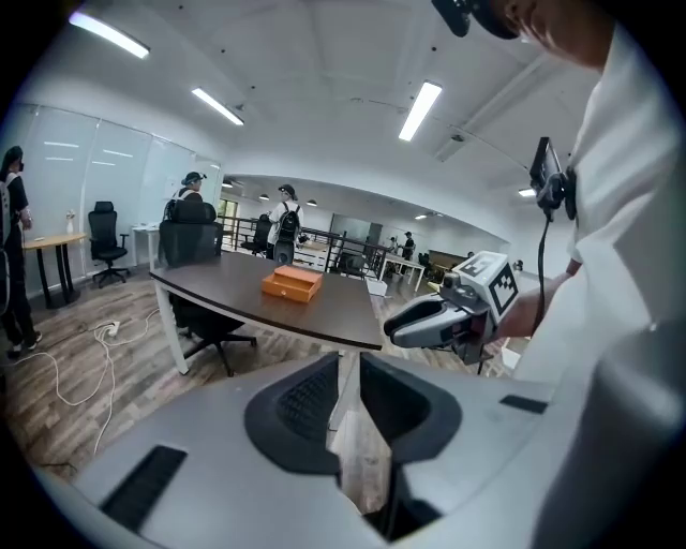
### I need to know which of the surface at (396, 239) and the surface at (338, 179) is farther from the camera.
The surface at (396, 239)

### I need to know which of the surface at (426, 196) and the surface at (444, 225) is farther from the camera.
The surface at (444, 225)

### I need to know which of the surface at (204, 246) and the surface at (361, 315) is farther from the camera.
The surface at (204, 246)

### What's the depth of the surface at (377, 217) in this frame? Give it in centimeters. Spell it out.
Five hundred six centimetres

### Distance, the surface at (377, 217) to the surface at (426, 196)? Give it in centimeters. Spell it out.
One hundred eighty-three centimetres

